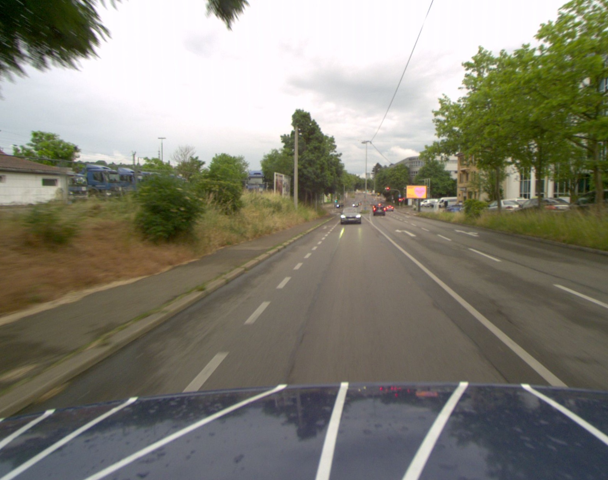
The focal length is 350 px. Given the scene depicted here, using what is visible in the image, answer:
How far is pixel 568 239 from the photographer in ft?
39.6

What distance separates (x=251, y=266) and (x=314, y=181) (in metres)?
33.4

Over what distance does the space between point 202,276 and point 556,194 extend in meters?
42.6

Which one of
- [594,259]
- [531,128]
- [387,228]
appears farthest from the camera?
[387,228]

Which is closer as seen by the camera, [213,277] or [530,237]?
[213,277]

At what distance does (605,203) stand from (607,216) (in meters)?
0.58

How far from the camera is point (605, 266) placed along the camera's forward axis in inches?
348

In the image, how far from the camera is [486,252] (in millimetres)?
11997

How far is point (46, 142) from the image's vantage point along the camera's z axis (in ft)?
117

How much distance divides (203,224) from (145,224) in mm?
3021

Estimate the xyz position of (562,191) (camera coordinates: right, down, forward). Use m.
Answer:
(25.88, -4.77, 31.99)

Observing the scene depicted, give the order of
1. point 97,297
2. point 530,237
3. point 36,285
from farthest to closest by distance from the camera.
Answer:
point 530,237, point 97,297, point 36,285

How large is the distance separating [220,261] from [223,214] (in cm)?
621

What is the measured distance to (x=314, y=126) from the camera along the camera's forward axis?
140ft

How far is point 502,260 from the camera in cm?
1018

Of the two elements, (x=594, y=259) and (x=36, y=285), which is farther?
(x=594, y=259)

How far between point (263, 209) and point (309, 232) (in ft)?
15.0

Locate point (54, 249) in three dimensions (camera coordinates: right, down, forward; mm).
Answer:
(-4759, 123, 7531)

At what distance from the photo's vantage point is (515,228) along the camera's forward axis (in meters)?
17.1

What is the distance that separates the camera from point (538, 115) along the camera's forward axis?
33.2 ft

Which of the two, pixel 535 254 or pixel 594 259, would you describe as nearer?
pixel 594 259

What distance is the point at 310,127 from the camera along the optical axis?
4248 cm

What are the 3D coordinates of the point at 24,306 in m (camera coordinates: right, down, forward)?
(-3.80, 0.88, 5.50)
